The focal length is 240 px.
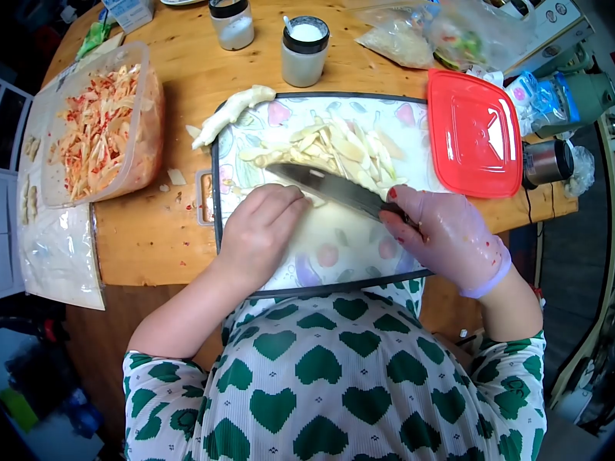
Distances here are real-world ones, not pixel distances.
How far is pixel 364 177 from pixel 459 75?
288 millimetres

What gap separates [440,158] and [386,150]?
9.6cm

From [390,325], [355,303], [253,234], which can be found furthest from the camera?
[355,303]

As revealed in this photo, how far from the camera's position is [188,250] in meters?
0.32

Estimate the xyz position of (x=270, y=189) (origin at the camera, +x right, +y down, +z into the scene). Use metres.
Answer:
(-0.039, -0.043, 0.247)

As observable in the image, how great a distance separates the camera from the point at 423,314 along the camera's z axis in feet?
3.89

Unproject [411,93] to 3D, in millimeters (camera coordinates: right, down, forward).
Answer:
(183, -241, 340)

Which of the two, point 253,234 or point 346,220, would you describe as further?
point 346,220

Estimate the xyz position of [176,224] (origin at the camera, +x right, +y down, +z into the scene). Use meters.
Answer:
(-0.197, -0.008, 0.318)

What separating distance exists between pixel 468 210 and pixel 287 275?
0.24 m

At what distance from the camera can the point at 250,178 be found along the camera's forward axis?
30.8 cm

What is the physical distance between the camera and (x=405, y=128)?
0.32m

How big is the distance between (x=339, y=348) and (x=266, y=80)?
38.9 centimetres

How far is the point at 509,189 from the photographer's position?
323 millimetres

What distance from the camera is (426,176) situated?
328mm

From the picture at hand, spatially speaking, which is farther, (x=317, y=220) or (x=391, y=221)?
(x=317, y=220)

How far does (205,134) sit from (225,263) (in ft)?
0.56

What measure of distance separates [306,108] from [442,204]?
0.751 feet

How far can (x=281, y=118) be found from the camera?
0.30 metres

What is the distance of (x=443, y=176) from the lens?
32.3cm

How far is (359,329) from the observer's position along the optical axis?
272 millimetres

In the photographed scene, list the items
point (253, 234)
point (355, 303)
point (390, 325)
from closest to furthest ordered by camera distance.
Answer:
1. point (253, 234)
2. point (390, 325)
3. point (355, 303)

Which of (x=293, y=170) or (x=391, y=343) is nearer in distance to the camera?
(x=391, y=343)
